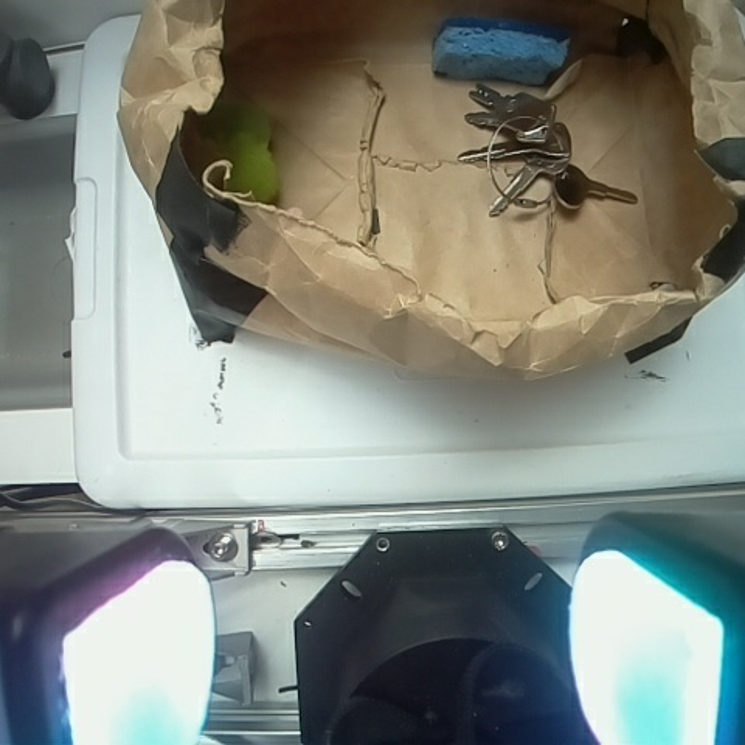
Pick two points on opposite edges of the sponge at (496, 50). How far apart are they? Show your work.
Actual size ≈ 7.3 cm
Opposite edges: (434, 45), (568, 57)
Size in pixels = √((568 − 434)² + (57 − 45)²) = 135 px
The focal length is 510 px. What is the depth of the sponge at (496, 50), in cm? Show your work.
Distance = focal length × actual size ÷ size in pixels = 510 × 7.3 ÷ 135 = 27.6 cm
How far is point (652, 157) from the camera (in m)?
0.28
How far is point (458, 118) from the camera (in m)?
0.29
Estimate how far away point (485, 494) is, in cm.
27.3
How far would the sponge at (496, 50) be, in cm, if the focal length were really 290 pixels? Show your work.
Distance = focal length × actual size ÷ size in pixels = 290 × 7.3 ÷ 135 = 15.7 cm
